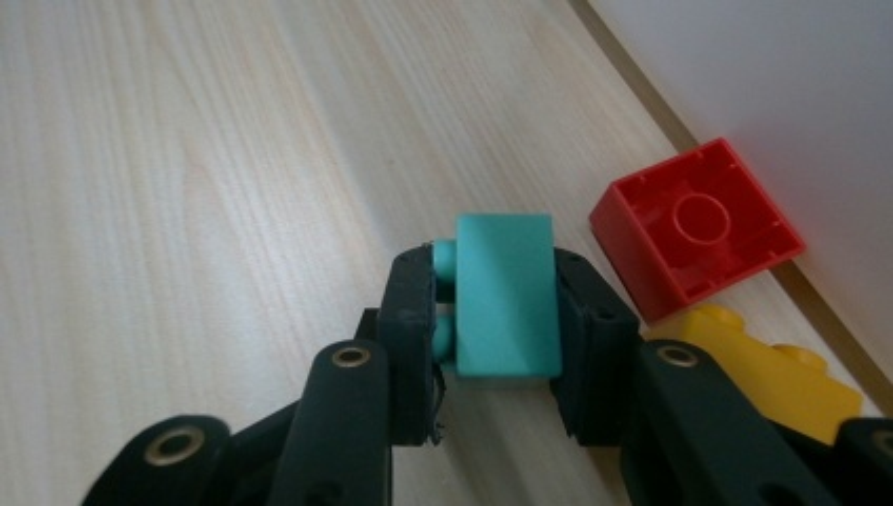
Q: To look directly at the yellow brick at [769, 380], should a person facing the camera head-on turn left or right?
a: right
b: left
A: b
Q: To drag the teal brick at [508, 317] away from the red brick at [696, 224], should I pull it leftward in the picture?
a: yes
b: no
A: a
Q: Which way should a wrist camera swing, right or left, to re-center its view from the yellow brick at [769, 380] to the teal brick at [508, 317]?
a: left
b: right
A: a
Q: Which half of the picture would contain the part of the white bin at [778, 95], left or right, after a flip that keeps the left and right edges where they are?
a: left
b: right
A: b
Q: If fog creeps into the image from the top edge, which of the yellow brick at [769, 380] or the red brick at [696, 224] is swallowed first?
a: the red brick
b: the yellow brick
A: a
